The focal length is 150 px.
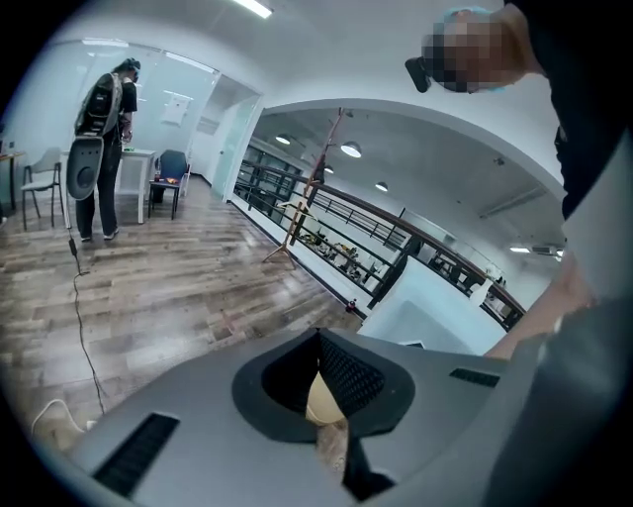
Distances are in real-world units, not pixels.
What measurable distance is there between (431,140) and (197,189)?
5885 mm

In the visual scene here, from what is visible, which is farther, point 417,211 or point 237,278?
point 417,211

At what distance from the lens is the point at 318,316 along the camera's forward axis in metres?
1.210

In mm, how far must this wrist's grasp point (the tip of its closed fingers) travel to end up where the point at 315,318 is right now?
1152

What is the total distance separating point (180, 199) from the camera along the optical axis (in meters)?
1.990

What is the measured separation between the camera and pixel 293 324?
1028 millimetres

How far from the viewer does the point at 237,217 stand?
7.731 ft

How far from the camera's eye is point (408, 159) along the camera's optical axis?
158.13 inches

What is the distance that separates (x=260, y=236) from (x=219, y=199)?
5.757 feet

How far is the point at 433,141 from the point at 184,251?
5273mm

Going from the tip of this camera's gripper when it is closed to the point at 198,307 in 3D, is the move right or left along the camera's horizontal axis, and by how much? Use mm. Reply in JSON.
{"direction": "left", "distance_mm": 749}

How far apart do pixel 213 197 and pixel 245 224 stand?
4.704 ft

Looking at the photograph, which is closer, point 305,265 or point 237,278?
point 237,278

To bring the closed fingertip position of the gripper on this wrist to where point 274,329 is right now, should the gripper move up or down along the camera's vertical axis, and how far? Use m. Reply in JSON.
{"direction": "down", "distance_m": 0.431}

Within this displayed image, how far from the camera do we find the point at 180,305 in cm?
71.8

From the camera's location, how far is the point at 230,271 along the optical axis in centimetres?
120.2

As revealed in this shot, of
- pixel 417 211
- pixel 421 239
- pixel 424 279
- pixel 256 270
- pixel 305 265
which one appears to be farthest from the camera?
pixel 417 211

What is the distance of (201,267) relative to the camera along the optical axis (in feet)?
3.489

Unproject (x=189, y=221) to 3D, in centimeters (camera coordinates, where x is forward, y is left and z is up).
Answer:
(156.2, 162.0, 45.6)

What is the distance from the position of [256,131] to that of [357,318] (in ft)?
21.375

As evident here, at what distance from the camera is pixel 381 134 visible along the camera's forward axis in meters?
3.502

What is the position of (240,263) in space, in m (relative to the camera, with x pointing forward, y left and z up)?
(1.354, 0.718, -0.070)

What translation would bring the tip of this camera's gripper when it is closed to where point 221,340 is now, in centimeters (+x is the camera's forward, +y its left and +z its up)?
(57.9, 53.3, -41.3)

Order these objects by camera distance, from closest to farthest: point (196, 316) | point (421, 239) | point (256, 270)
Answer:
point (196, 316) → point (421, 239) → point (256, 270)

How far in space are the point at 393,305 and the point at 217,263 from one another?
1384 millimetres

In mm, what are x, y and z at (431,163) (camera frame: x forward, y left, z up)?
(3477, -3595, 2872)

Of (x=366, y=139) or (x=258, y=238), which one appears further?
(x=366, y=139)
